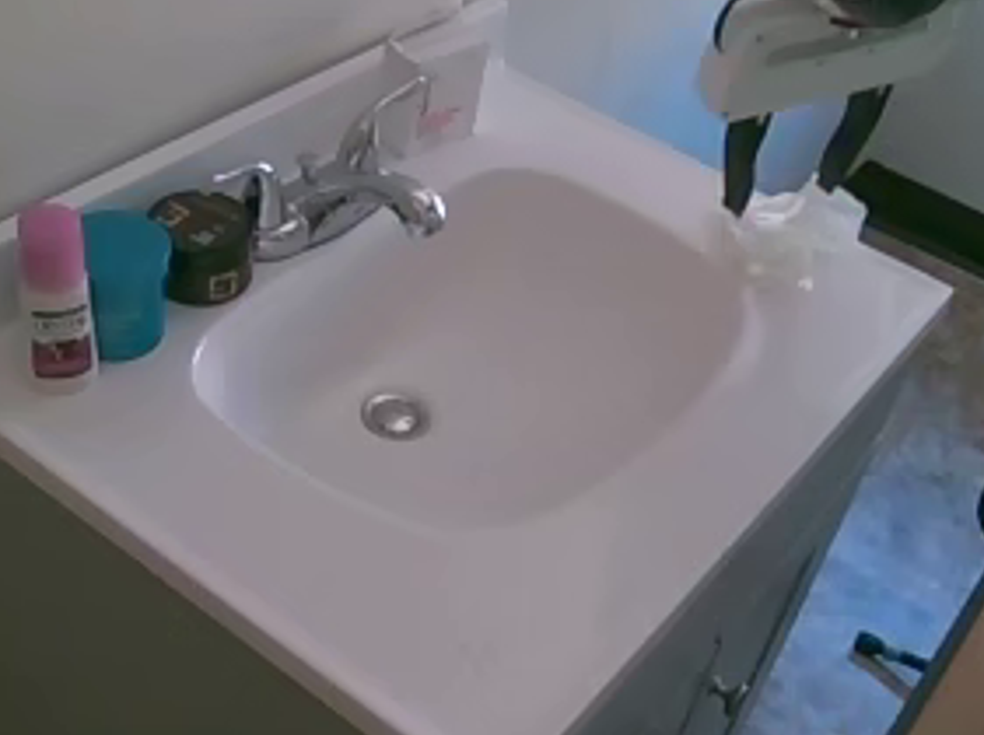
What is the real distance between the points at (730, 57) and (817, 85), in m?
0.085
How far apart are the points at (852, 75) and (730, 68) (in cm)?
11.1
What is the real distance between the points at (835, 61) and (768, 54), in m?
0.061
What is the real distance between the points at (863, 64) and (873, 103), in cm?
5.3
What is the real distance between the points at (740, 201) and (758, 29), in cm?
15.3
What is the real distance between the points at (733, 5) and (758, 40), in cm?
2.8
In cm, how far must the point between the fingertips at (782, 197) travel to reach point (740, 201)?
5.3
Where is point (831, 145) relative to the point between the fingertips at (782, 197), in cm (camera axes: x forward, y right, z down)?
-0.5, 3.6, -3.9
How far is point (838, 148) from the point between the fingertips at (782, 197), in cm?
5.3
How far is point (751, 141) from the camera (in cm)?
95.9
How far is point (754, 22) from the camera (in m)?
0.879
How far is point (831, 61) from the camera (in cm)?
92.9
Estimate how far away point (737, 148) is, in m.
0.976
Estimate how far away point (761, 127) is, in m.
0.954
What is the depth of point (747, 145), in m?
0.961
